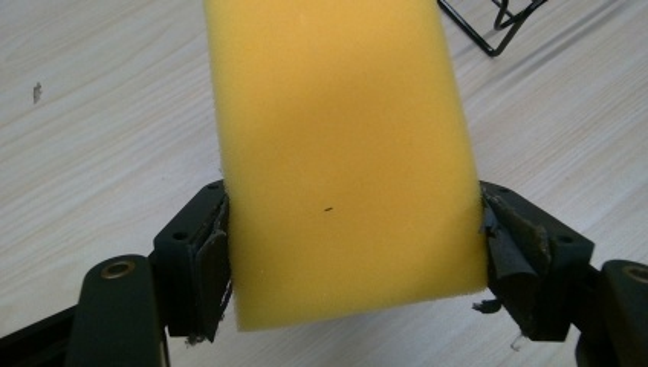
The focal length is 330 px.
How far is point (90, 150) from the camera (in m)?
0.210
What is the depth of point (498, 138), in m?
0.201
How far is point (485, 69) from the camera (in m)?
0.215
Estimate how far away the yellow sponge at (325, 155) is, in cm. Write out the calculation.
Real size ≈ 6.7 cm
Opposite edges: (224, 165), (467, 141)
Apparent size = √((467 − 224)² + (165 − 141)²) = 244 px
Depth = focal length × real size ÷ apparent size = 330 × 6.7 ÷ 244 = 9.1 cm
